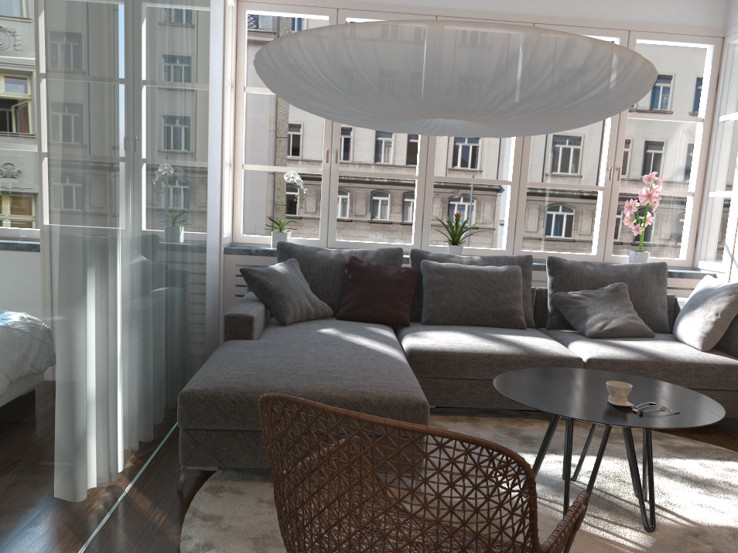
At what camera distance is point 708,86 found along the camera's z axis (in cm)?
505

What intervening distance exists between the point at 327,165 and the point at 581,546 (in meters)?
3.35

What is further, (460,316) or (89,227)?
(460,316)

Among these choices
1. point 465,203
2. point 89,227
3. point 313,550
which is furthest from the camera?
point 465,203

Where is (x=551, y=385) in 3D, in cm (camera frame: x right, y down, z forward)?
(72, 43, 268)

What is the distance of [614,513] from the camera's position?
2.59m

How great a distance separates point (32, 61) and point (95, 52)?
0.46 m

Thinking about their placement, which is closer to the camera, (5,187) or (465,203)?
(5,187)

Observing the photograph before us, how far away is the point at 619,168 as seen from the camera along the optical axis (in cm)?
502

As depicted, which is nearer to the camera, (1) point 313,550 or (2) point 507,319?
(1) point 313,550

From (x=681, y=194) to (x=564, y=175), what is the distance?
164 feet

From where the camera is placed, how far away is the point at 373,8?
4.88 m

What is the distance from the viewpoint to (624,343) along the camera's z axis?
3932 mm

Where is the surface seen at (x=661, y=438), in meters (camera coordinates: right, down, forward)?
(1.55, 0.86, 3.56)

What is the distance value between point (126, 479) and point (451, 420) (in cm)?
177

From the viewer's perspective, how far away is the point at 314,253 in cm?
443

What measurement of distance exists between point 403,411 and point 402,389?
0.13 meters

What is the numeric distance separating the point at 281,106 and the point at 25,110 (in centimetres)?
6104

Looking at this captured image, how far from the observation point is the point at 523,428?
11.8 feet

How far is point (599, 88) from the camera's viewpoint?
2.19 meters

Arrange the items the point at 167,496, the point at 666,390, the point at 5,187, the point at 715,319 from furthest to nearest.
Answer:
the point at 715,319, the point at 666,390, the point at 167,496, the point at 5,187

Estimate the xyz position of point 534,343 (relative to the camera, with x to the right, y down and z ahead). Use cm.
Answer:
(93, 38, 381)

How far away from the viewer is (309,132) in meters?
61.3
